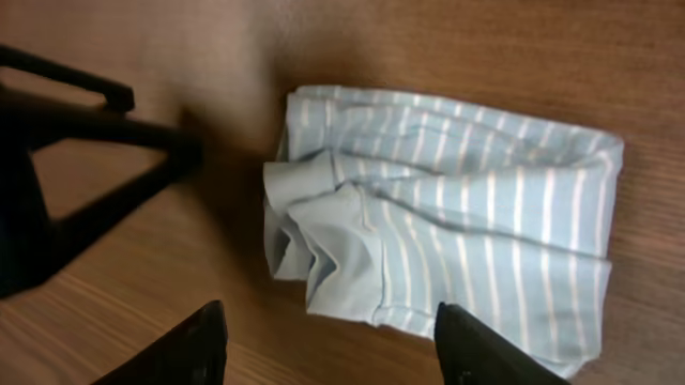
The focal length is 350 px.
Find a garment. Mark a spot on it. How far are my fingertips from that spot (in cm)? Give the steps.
Where the fingertips would meet: at (338, 318), depth ≈ 9.5 cm
Garment: at (441, 196), depth ≈ 14.4 cm
Ahead = object depth − fingertip depth = 14.4 − 9.5 = 4.9 cm
Right of the fingertips ≈ 4.3 cm
Down from the fingertips ≈ -3.3 cm
Straight-line distance = √(ahead² + right² + down²) = √(4.9² + 4.3² + (-3.3)²) = 7.3 cm
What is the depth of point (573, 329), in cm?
13.1
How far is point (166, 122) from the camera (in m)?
0.240
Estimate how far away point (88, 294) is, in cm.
29.6
